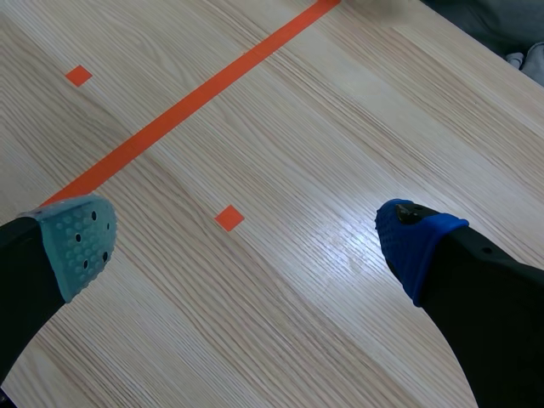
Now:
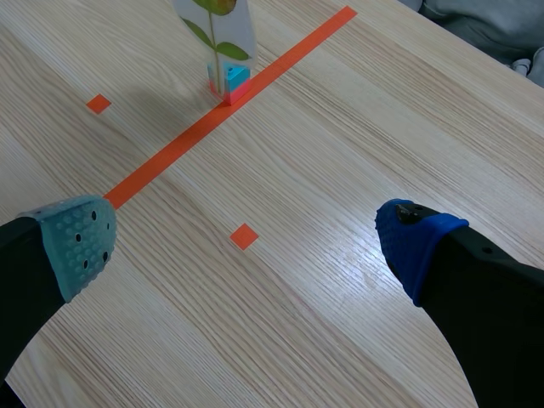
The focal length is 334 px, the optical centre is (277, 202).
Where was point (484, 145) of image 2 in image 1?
[472, 134]
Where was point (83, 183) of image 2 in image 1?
[62, 158]
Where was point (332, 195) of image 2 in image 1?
[320, 179]
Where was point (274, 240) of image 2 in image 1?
[261, 223]
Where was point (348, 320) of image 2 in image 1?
[332, 304]
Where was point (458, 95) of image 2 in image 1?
[449, 82]
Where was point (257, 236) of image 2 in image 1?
[243, 218]
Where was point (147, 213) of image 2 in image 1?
[129, 192]
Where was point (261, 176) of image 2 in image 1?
[248, 157]
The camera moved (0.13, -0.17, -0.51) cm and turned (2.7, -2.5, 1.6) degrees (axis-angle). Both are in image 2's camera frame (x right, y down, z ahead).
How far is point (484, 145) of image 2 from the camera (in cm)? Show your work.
In image 1: (472, 134)
Lens distortion: small
Corrected for the turn = (472, 134) rotated by (-2.7, 2.5, -1.6) degrees = (488, 143)
Disparity in x = 488 - 484 = 4 px, too small to triangulate
Estimated depth: about 37.2 cm
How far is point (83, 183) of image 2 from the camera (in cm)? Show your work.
In image 1: (62, 158)
Lens distortion: small
Corrected for the turn = (62, 158) rotated by (-2.7, 2.5, -1.6) degrees = (82, 180)
Disparity in y = 180 - 183 = -3 px, too small to triangulate
Estimated depth: about 32.2 cm
